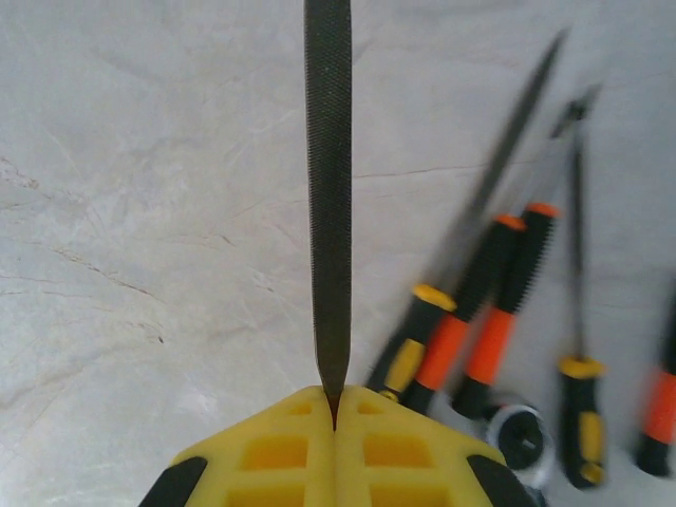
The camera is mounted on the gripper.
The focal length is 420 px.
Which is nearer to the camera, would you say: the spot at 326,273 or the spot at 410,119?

the spot at 326,273

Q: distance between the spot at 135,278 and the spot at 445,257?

130 mm

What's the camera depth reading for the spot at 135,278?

171 mm

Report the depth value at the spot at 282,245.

172 mm

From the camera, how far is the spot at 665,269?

186 mm

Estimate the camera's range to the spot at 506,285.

171 mm

